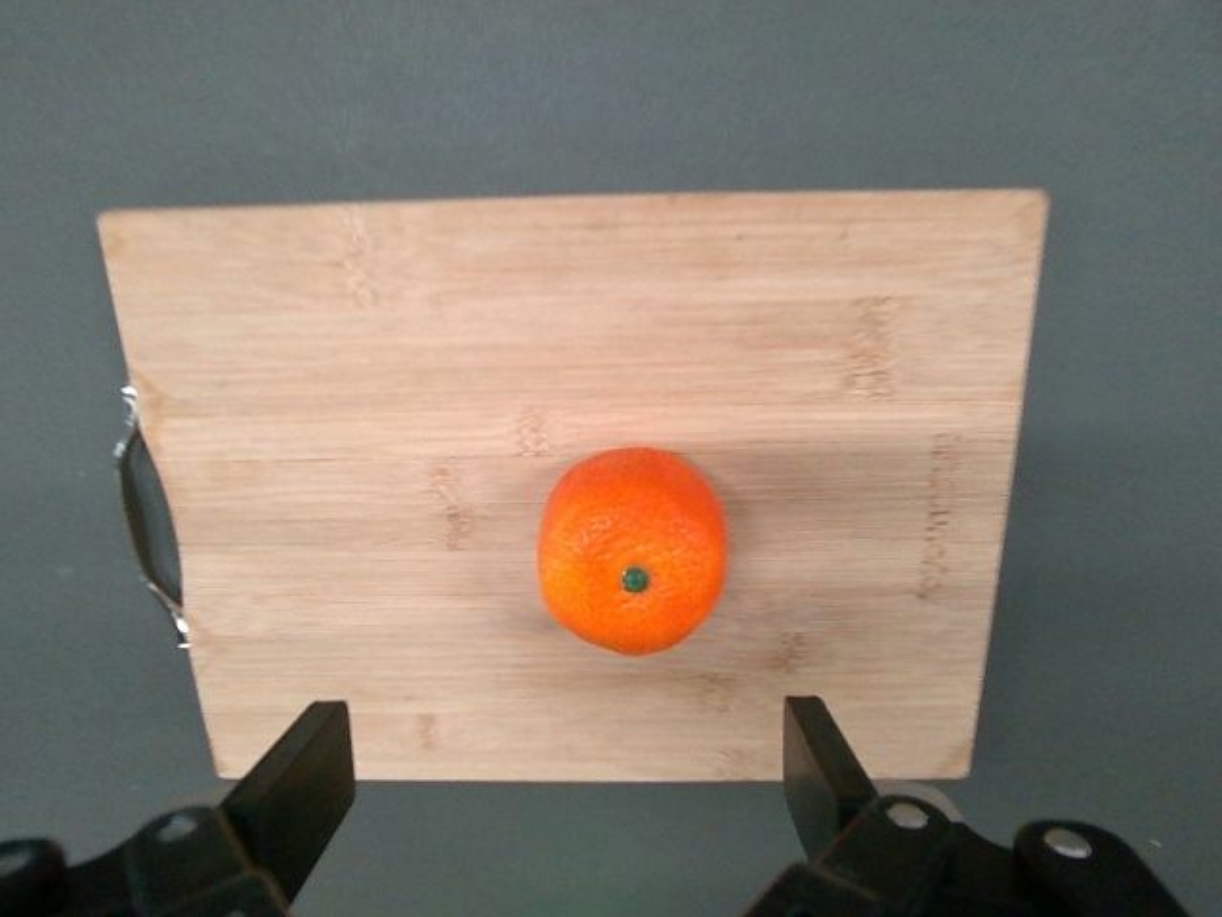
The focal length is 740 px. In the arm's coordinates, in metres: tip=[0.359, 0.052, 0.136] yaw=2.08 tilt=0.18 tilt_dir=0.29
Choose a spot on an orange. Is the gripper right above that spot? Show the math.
Orange: pixel (634, 524)
Going straight down, the gripper lands at: (592, 601)
Error right in the picture ≈ 0.013 m
Error up in the picture ≈ 0.026 m
Picture right, in the arm's axes = (cos(yaw), sin(yaw)) = (cos(2.08), sin(2.08)) = (-0.487, 0.873)
Picture up, in the arm's axes = (-sin(yaw), cos(yaw)) = (-0.873, -0.487)
Move = error right × picture right + error up × picture up = 0.013 × (-0.487, 0.873) + 0.026 × (-0.873, -0.487) = (-0.029, -0.001) m
Goal = tip + move = (0.359, 0.052) + (-0.029, -0.001) = (0.330, 0.051) m
Length of the move = √((-0.029)² + (-0.001)²) = 0.029 m
Lined up (within 0.02 m)? 0.029 ≥ 0.02, so no
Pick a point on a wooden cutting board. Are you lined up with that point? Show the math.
Wooden cutting board: pixel (371, 383)
Going straight down, the gripper lands at: (592, 601)
Error right in the picture ≈ -0.084 m
Error up in the picture ≈ 0.064 m
Picture right, in the arm's axes = (cos(yaw), sin(yaw)) = (cos(2.08), sin(2.08)) = (-0.487, 0.873)
Picture up, in the arm's axes = (-sin(yaw), cos(yaw)) = (-0.873, -0.487)
Move = error right × picture right + error up × picture up = -0.084 × (-0.487, 0.873) + 0.064 × (-0.873, -0.487) = (-0.015, -0.105) m
Goal = tip + move = (0.359, 0.052) + (-0.015, -0.105) = (0.344, -0.053) m
Length of the move = √((-0.015)² + (-0.105)²) = 0.106 m
Lined up (within 0.02 m)? 0.106 ≥ 0.02, so no
